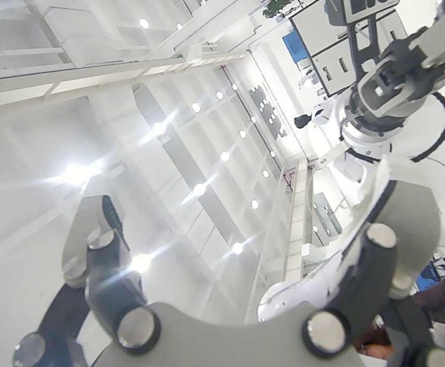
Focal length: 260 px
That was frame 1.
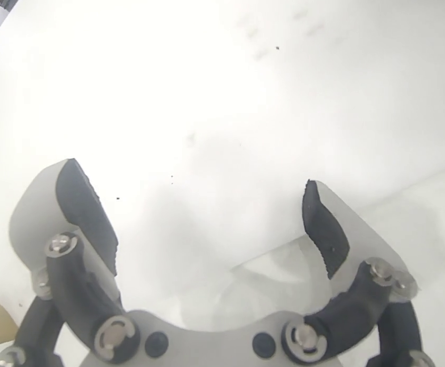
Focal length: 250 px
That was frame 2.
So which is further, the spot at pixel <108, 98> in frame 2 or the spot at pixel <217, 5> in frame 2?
the spot at pixel <108, 98> in frame 2
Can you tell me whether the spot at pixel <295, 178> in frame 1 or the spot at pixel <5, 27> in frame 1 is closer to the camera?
the spot at pixel <5, 27> in frame 1
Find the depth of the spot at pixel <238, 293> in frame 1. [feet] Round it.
15 ft
